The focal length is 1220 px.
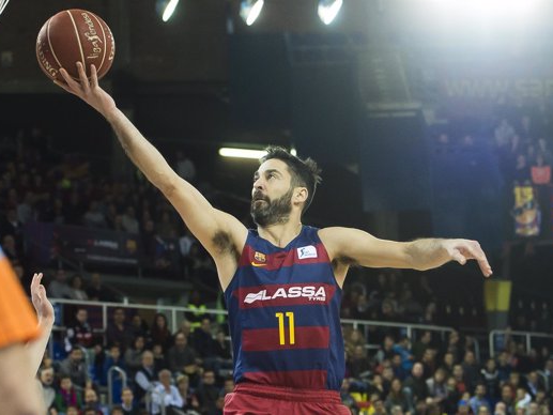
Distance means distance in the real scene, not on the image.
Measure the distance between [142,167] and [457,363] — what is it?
14.8 m

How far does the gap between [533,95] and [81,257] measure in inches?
341

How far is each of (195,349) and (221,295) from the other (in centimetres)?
452

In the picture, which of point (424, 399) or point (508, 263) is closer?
point (424, 399)

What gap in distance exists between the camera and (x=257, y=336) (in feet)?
18.3

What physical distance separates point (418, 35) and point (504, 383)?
727 cm

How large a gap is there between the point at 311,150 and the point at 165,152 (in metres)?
5.64

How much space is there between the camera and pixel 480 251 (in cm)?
496

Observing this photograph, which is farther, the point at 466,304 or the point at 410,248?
the point at 466,304

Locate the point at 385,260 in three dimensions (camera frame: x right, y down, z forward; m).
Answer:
(0.51, 0.25, 5.72)

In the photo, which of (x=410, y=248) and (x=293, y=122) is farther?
(x=293, y=122)

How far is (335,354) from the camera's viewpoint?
5635 mm

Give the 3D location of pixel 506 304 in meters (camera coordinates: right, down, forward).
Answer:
(4.95, 2.08, 26.17)

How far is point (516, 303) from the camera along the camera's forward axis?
92.4 ft

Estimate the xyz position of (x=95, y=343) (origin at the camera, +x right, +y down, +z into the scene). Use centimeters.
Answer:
(-251, 189, 1691)

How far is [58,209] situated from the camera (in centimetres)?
2106

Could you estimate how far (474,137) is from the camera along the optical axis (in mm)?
22005

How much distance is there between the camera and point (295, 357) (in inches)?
217

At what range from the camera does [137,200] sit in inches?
925

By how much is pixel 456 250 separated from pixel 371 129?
1721 centimetres

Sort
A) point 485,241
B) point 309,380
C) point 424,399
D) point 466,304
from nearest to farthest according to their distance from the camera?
point 309,380 < point 424,399 < point 485,241 < point 466,304

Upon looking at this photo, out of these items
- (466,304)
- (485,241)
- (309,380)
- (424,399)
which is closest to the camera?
(309,380)

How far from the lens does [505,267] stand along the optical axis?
26542 millimetres
